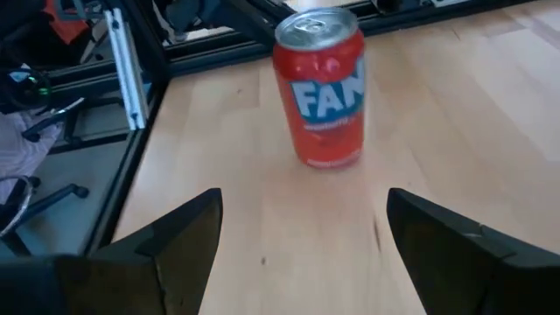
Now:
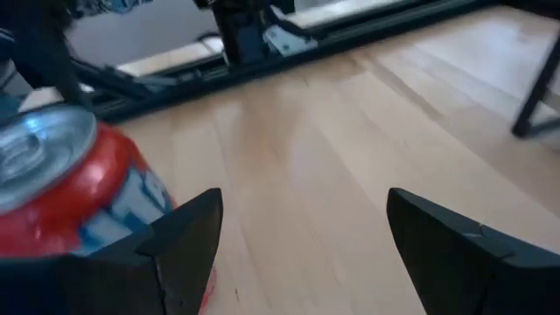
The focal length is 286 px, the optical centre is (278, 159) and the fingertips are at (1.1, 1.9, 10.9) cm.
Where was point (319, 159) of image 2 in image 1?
[474, 101]
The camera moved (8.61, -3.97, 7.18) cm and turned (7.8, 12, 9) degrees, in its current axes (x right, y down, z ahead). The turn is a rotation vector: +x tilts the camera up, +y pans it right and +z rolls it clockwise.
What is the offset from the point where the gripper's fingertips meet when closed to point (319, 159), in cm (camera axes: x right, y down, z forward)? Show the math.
Match in image 1: (474, 101)
Lens distortion: small
Corrected for the turn = (474, 101) rotated by (-7.8, -12, -9) degrees = (386, 123)
Parallax in x = 386 - 319 = 67 px
Pixels from centre = 386 - 278 = 108 px
Depth = (focal length × move right - pixels from centre × move ahead) / parallax = (286 × 8.61 - 108 × 7.18) / 67 = (2462.46 - 775.44) / 67 = 1687.02 / 67 = 25.2 cm
Right of the camera = (x - centre x) × depth / focal length = (319 - 278) × 25.2 / 286 = 3.6 cm
Down from the camera = (y - centre y) × depth / focal length = (159 - 159) × 25.2 / 286 = 0.0 cm
Offset = (right, down, depth) - fingertips = (3.6, 0.0, 25.2) - (1.1, 1.9, 10.9) = (2.5, -1.9, 14.3) cm
Between the fingers? no
